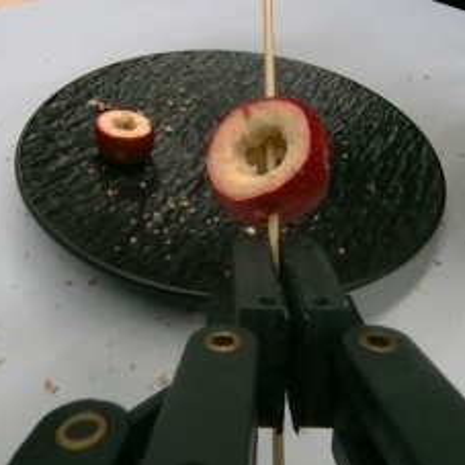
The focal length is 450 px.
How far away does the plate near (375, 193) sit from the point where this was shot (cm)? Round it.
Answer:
22 centimetres
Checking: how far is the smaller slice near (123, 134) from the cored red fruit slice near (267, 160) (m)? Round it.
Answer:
0.14 metres
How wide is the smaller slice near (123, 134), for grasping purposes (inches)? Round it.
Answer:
1 inch
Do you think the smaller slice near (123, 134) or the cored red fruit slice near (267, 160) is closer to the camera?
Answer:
the cored red fruit slice
